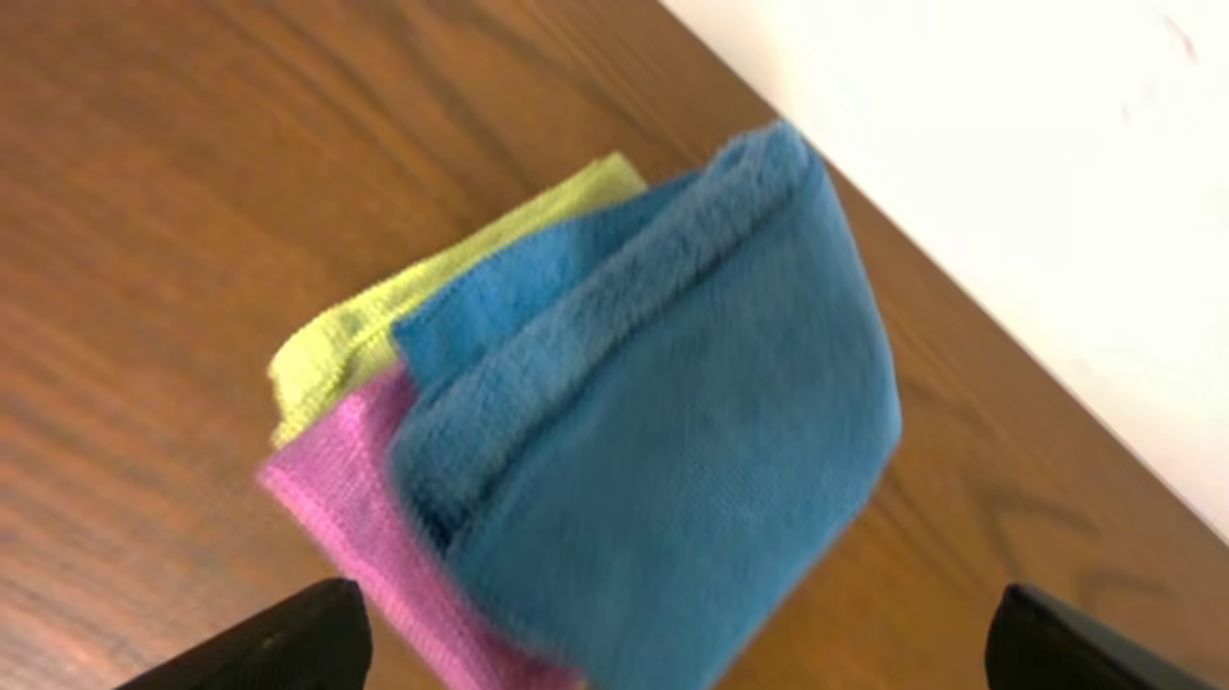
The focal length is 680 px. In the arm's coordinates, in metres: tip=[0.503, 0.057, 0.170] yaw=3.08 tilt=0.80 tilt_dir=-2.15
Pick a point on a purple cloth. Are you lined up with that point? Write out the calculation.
Purple cloth: pixel (322, 476)
Going straight down, the gripper lands at: (530, 580)
Gap right in the image ≈ -0.046 m
Gap up in the image ≈ 0.023 m
Image right, in the arm's axes = (cos(yaw), sin(yaw)) = (cos(3.08), sin(3.08)) = (-0.998, 0.062)
Image up, in the arm's axes = (-sin(yaw), cos(yaw)) = (-0.062, -0.998)
Move = gap right * image right + gap up * image up = -0.046 * (-0.998, 0.062) + 0.023 * (-0.062, -0.998) = (0.044, -0.026) m
Target = tip + move = (0.503, 0.057) + (0.044, -0.026) = (0.547, 0.031) m
Length of the move = sqrt(0.044^2 + (-0.026)^2) = 0.051 m
Lined up (within 0.02 m)? 0.051 >= 0.02, so no
